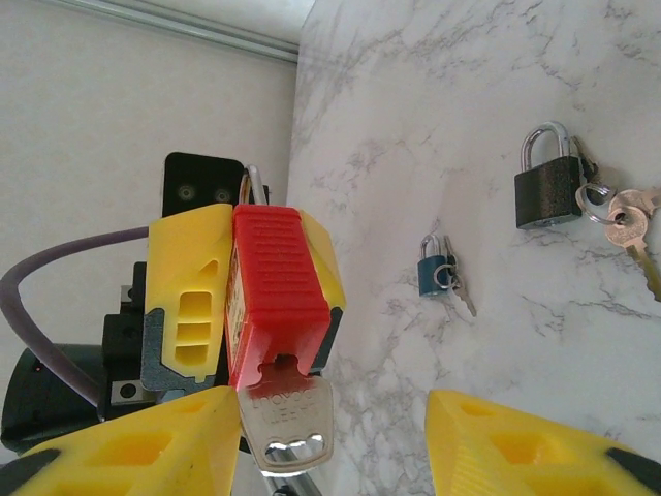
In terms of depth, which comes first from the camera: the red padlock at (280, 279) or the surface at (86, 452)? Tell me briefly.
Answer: Looks like the surface at (86, 452).
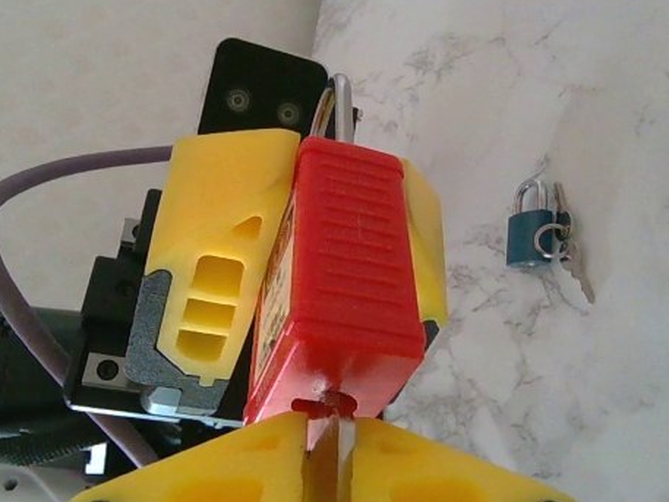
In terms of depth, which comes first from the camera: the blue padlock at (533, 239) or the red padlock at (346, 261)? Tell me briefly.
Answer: Looks like the red padlock.
